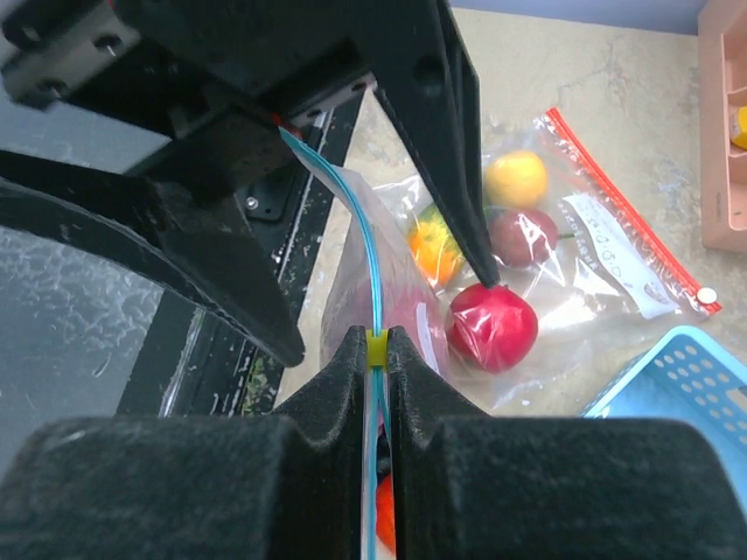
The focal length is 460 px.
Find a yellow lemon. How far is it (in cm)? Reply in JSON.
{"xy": [517, 175], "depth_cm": 43.7}
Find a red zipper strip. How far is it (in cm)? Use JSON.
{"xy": [660, 250], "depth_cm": 46.4}
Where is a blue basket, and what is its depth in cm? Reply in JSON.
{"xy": [685, 379], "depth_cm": 39.5}
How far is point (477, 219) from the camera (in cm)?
14.3
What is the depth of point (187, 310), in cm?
46.2
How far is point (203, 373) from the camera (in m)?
0.45
